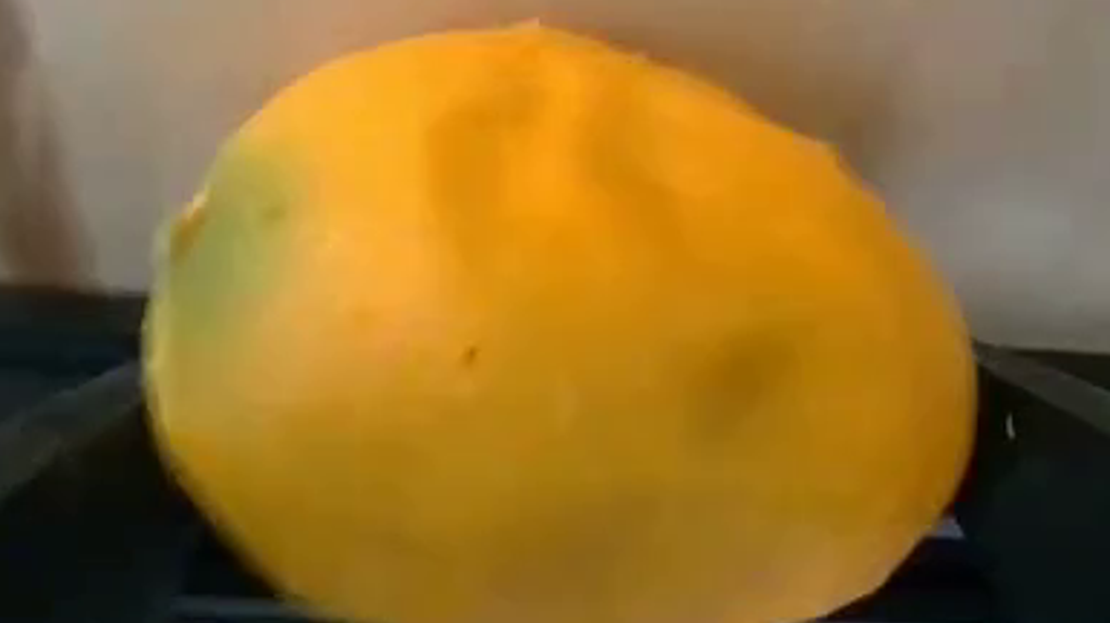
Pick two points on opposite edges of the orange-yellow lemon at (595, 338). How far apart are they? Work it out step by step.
True size ≈ 7.7 cm
Opposite edges: (142, 338), (970, 338)
Size in pixels = 970 - 142 = 828 px
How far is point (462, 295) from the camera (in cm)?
7.2
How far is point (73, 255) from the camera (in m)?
0.121
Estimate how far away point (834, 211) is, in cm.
8.0
